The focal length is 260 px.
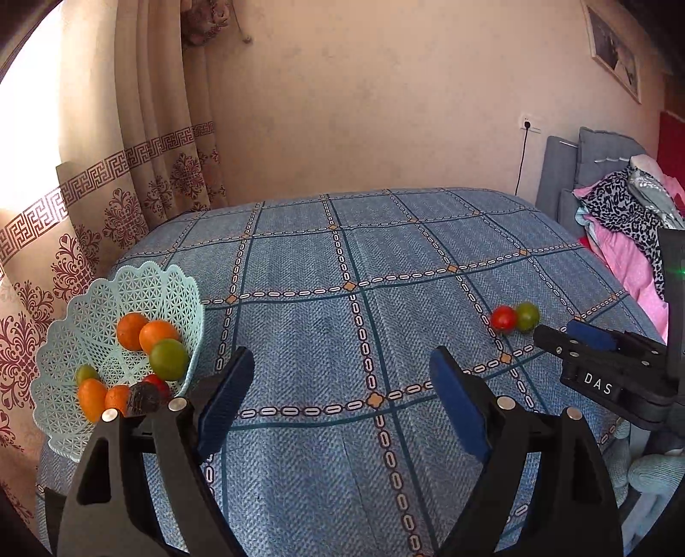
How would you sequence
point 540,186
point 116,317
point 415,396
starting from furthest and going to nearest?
1. point 540,186
2. point 116,317
3. point 415,396

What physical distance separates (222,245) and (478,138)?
4.006 ft

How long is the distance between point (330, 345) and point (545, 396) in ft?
0.650

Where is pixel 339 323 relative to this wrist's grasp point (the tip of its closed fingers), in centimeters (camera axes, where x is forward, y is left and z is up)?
(10.8, 0.0, -0.4)

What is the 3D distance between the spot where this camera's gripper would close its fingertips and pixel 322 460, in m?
0.085

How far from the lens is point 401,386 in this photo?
186mm

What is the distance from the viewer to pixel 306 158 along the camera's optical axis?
0.993 meters

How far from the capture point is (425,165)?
1.065 metres

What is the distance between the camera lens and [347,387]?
0.616 ft

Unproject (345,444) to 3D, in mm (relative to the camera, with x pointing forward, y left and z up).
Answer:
(153, -4, -110)

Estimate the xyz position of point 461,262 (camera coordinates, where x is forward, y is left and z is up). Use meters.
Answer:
(0.300, -0.149, 0.022)

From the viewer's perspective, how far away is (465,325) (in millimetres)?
227

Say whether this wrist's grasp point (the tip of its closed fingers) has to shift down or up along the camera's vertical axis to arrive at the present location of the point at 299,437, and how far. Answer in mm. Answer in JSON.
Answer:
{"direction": "down", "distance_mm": 72}

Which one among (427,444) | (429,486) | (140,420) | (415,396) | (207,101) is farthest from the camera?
(207,101)

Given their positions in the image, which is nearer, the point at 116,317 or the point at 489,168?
the point at 116,317

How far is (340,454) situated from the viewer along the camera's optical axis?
0.147 metres

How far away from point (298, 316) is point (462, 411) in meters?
0.188

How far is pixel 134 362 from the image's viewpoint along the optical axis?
7.44 inches

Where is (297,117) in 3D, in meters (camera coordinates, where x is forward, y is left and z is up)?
(0.882, 0.167, 0.640)

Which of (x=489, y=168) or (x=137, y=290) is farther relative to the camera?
(x=489, y=168)

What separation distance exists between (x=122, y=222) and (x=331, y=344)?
48.4 cm

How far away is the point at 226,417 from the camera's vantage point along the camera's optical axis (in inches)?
3.02

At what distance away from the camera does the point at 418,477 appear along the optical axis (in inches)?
5.11

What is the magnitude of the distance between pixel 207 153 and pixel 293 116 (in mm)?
364

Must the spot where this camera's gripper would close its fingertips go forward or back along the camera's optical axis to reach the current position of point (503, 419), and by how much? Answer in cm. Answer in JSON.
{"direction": "back", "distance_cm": 7.0}

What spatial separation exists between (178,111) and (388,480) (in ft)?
2.724

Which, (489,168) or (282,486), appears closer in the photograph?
(282,486)
